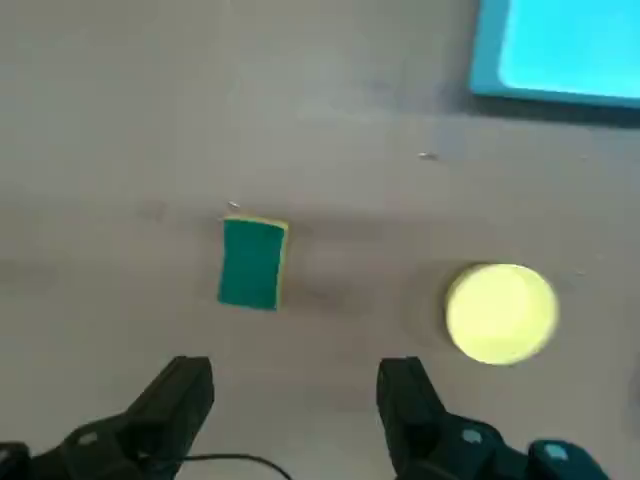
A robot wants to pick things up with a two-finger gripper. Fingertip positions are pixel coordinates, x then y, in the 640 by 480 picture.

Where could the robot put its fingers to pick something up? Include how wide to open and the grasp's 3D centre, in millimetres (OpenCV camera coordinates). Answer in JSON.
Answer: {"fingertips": [[218, 255], [293, 265]], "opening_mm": 87, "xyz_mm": [-78, 19, 451]}

